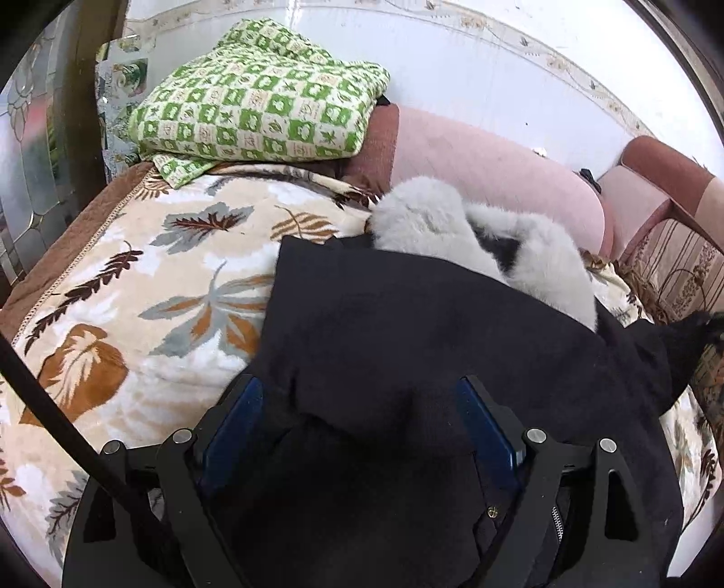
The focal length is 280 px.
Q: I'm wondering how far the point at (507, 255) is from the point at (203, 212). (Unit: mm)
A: Roughly 482 millimeters in a straight line.
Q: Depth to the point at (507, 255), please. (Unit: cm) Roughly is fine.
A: Estimated at 37 centimeters.
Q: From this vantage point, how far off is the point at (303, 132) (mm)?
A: 389 millimeters or so.
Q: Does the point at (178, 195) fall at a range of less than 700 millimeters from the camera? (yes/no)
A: yes
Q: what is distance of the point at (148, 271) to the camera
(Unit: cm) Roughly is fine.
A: It's 27 centimeters away.
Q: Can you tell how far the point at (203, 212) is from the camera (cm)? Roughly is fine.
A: It's about 38 centimeters away.
